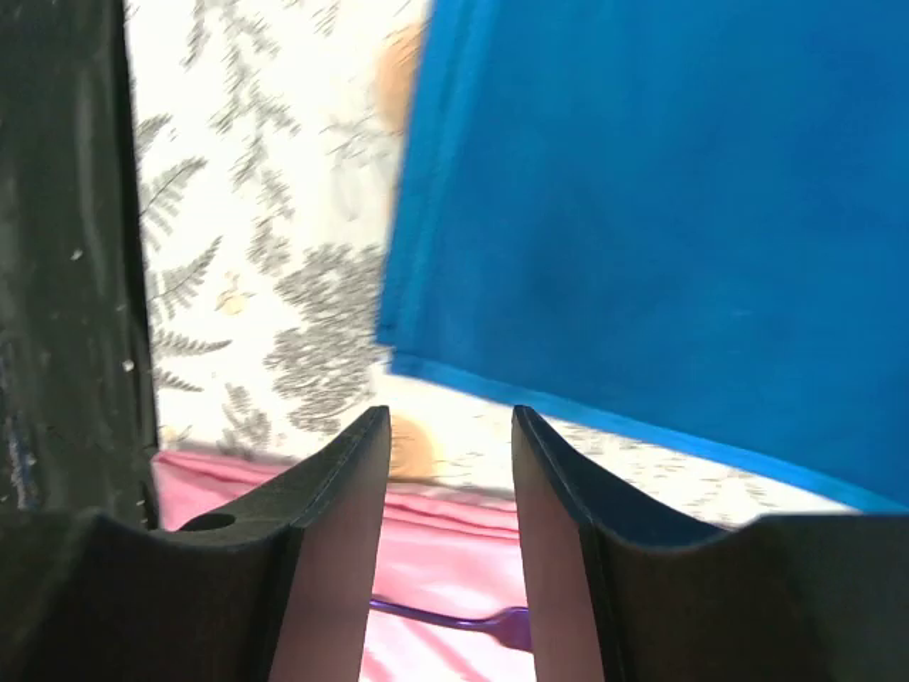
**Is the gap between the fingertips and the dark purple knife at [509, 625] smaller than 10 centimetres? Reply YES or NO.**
NO.

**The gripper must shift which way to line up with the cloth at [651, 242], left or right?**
Right.

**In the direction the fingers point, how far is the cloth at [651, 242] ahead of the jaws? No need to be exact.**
3 inches.

